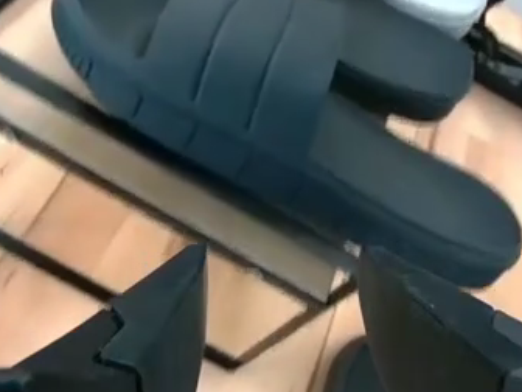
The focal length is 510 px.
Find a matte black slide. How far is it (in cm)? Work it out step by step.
Location: (205, 59)
Edges: (251, 193), (341, 13)
Apparent span = sqrt((341 - 251)**2 + (193 - 13)**2) = 201 px
Actual span ~ 7.9 cm
Distance from the camera = focal length * actual span / apparent span = 510 * 7.9 / 201 = 20.0 cm
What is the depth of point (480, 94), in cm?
55.2
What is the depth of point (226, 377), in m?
0.348
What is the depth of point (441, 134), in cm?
51.2
